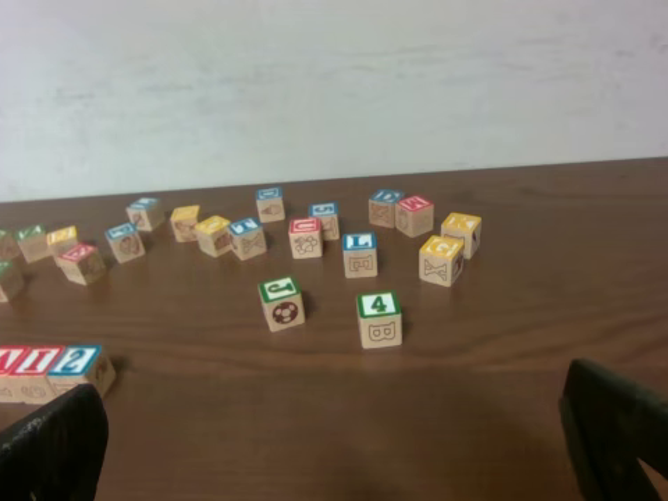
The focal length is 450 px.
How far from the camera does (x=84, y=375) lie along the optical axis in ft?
0.990

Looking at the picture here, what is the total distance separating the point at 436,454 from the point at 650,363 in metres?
0.162

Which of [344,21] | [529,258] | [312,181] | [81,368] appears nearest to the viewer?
[81,368]

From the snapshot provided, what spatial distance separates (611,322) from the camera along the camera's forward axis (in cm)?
34.0

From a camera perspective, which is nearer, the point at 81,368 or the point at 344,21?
the point at 81,368

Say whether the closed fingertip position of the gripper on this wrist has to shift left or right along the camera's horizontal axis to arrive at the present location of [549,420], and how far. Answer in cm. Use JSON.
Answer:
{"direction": "right", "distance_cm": 13.2}

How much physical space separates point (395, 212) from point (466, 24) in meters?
0.238

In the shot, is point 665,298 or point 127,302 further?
point 127,302

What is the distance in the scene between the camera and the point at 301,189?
603 mm

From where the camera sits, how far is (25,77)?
0.562 meters

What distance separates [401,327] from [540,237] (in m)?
0.190

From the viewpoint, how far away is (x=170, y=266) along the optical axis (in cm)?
46.6

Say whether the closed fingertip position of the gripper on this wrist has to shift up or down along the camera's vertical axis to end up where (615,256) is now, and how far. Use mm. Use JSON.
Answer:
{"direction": "up", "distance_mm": 29}

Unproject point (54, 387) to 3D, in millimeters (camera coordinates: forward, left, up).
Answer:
(308, 195, -96)

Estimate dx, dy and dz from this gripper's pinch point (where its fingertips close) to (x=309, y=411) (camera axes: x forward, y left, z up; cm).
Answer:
(20.2, 1.3, -7.1)

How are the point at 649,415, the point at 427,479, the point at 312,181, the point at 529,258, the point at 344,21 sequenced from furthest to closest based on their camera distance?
the point at 312,181
the point at 344,21
the point at 529,258
the point at 427,479
the point at 649,415

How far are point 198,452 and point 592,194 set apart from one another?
0.480 meters

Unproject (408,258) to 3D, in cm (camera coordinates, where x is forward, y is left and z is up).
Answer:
(43.7, -7.1, -0.7)

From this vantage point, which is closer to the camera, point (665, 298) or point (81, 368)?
point (81, 368)

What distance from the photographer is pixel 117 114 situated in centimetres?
58.2

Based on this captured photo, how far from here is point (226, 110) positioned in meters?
0.575

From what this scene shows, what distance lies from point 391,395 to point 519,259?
199mm

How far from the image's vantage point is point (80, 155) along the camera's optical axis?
61.8 centimetres

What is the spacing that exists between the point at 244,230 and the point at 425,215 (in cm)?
18.4

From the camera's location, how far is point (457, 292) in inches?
15.23

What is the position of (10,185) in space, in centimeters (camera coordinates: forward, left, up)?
(65.1, 48.1, 9.6)

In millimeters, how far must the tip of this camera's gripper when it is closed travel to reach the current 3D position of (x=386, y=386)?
224
